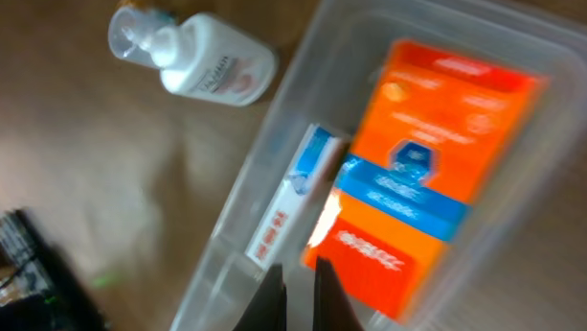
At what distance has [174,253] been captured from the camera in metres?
0.370

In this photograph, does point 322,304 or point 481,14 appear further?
point 481,14

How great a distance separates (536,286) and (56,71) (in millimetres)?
637

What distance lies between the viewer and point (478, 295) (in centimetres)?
23.0

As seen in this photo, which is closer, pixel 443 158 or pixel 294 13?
pixel 443 158

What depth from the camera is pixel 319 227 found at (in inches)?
7.60

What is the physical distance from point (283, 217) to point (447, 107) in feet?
0.441

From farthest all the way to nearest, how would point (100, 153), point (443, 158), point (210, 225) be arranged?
1. point (100, 153)
2. point (210, 225)
3. point (443, 158)

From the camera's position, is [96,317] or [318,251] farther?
[96,317]

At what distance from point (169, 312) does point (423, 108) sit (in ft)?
1.236

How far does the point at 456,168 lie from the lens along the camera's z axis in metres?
0.158

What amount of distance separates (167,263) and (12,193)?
1.319 ft

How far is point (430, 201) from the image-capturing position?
0.163m

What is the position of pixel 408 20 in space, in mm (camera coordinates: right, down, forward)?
(84, -106, 228)

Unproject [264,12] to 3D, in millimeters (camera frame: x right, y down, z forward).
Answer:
(-28, -147, 299)

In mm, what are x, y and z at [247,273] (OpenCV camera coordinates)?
(-48, 112, 321)

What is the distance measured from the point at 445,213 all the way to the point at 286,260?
17.3cm

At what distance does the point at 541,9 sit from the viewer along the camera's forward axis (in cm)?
20.7

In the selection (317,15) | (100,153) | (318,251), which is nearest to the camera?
(318,251)

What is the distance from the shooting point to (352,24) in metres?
0.209

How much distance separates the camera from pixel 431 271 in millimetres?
168

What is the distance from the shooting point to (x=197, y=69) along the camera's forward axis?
220 millimetres

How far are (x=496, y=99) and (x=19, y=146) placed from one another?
694 mm
